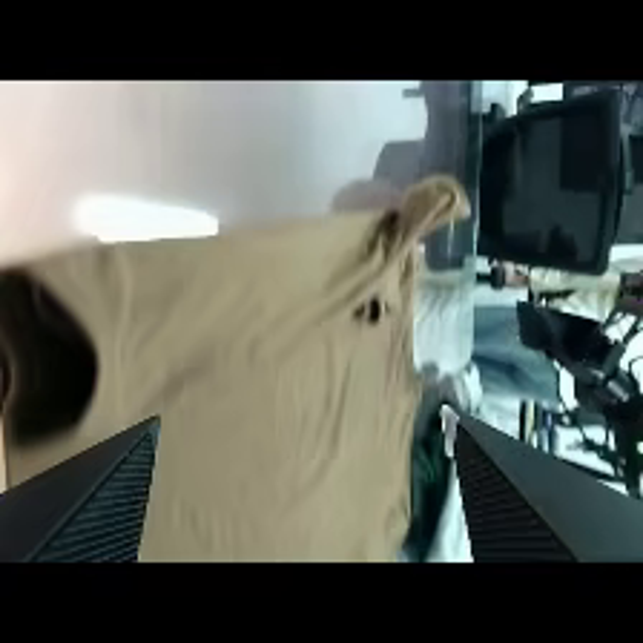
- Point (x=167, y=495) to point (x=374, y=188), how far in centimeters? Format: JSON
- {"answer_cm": 33.2}
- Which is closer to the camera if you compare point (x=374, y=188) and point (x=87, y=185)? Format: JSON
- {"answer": "point (x=87, y=185)"}
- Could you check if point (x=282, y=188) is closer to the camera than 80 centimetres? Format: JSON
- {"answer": true}
